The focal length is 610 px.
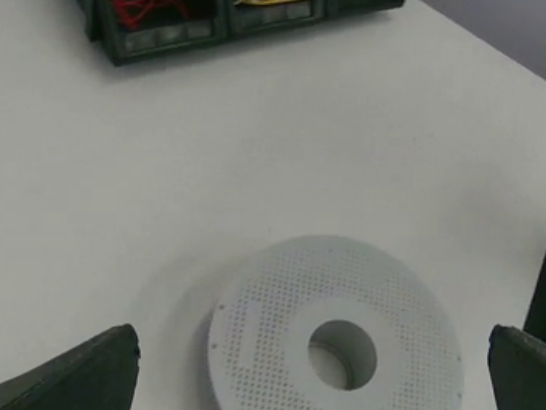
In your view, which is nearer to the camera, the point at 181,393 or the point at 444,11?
the point at 181,393

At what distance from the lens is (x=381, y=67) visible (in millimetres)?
705

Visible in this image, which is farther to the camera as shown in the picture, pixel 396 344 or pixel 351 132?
pixel 351 132

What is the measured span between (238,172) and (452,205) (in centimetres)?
22.5

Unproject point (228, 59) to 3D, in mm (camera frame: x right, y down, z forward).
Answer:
(-45, -148, 648)

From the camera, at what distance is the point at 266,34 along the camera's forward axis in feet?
2.234

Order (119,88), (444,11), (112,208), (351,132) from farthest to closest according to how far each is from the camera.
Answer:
(444,11)
(351,132)
(119,88)
(112,208)

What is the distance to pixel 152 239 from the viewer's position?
51.8 cm

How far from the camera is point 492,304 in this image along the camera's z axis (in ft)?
1.876

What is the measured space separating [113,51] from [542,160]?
1.578ft

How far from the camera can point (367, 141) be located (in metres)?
0.639

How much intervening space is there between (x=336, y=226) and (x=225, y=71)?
199 mm

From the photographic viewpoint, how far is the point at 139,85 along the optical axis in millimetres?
601

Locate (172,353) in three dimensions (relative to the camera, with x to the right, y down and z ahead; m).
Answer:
(-0.078, 0.116, 0.470)

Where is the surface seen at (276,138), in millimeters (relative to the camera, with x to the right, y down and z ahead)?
(4, -64, 610)

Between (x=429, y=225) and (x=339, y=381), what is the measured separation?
8.13 inches

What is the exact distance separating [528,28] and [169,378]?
2.140ft

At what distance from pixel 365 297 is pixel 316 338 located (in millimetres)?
50

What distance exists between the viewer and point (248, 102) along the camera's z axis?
2.049ft

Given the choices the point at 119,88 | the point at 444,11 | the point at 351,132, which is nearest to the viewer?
the point at 119,88

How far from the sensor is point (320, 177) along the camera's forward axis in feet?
1.965

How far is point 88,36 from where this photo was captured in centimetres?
60.3

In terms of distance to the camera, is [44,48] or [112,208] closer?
[112,208]
